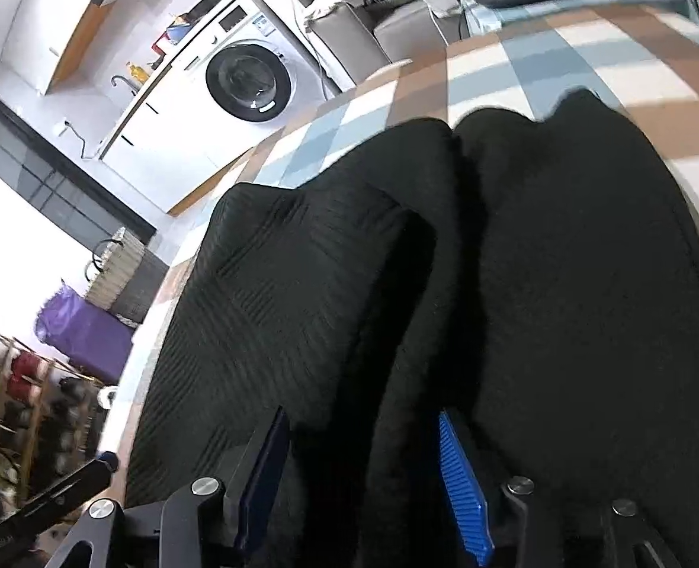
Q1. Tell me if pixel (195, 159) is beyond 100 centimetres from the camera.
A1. yes

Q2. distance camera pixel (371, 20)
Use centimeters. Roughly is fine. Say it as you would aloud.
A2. one hundred twenty-eight centimetres

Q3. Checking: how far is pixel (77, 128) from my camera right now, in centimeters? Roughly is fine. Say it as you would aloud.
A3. two hundred four centimetres

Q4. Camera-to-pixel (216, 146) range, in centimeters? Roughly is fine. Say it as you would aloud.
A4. two hundred thirteen centimetres

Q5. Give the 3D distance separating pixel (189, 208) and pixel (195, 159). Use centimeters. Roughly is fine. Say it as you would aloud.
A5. thirty-seven centimetres

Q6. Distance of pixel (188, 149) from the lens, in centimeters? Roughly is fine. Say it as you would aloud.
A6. two hundred seventeen centimetres

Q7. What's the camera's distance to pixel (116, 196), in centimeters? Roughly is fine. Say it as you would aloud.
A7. two hundred thirty-four centimetres

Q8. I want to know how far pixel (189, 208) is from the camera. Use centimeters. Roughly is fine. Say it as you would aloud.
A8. two hundred forty-one centimetres

